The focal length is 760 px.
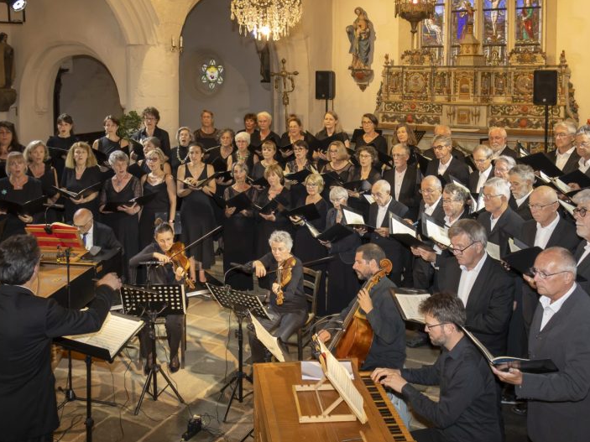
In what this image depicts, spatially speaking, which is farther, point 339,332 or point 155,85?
point 155,85

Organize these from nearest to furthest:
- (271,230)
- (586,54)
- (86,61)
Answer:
(271,230) < (586,54) < (86,61)

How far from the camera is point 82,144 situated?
332 inches

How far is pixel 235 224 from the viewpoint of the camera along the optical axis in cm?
851

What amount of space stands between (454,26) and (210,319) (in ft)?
34.0

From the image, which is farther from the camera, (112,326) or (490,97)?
(490,97)

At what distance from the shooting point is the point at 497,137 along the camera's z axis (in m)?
8.85

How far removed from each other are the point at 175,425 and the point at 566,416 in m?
2.92

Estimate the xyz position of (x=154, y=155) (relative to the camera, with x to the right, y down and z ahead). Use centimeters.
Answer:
(-152, -71, 830)

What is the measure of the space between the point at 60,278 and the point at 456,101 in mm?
10226

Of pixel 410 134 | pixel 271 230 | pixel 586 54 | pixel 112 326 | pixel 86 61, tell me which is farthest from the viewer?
pixel 86 61

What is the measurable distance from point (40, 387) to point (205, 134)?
7229mm

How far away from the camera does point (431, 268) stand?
7.11 metres

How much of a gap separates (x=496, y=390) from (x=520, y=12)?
12.7 m

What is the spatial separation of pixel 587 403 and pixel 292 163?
224 inches

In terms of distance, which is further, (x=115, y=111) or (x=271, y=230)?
(x=115, y=111)

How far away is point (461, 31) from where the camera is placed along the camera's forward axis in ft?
52.2

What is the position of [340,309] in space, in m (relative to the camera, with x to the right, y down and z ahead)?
(0.45, 0.88, 7.59)

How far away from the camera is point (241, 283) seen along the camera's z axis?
28.1 ft

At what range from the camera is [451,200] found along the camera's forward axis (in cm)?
642

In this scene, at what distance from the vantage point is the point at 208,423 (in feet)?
18.7

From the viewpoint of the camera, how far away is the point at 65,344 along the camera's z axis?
187 inches

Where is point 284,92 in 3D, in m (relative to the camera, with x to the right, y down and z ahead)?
(-0.20, -2.60, 15.46)
